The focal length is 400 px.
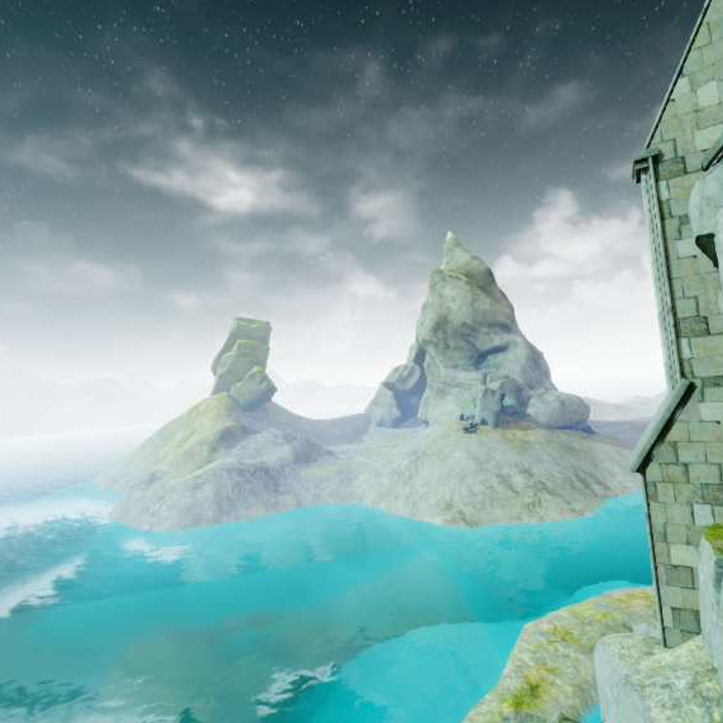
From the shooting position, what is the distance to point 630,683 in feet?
21.0

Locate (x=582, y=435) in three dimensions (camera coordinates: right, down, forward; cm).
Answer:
(2399, 803, 4299)

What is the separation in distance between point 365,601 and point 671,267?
2736cm

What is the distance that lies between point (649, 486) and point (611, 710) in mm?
4172

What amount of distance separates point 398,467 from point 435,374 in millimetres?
18080

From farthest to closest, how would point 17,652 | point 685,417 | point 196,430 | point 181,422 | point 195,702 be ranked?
point 181,422
point 196,430
point 17,652
point 195,702
point 685,417

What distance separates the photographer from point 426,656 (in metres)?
17.9

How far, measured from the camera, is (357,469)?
44585mm

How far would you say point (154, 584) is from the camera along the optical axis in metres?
32.2

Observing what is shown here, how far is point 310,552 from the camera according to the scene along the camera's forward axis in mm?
33769

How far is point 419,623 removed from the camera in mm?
26358

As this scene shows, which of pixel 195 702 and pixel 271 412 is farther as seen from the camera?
pixel 271 412

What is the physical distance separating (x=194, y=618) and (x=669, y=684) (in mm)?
31986

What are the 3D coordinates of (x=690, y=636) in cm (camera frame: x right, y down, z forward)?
(652, 544, 776)

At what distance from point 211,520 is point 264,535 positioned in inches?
224

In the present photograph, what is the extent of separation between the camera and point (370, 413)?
229ft

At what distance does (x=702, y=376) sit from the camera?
772cm

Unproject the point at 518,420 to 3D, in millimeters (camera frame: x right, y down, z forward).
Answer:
(16839, 6272, 42481)

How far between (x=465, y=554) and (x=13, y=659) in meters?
31.6

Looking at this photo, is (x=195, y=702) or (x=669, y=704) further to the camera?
(x=195, y=702)

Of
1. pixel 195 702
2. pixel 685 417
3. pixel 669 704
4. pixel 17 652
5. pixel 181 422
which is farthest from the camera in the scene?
pixel 181 422

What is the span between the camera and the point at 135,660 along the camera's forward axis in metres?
27.1

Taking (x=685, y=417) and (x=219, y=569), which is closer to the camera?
(x=685, y=417)
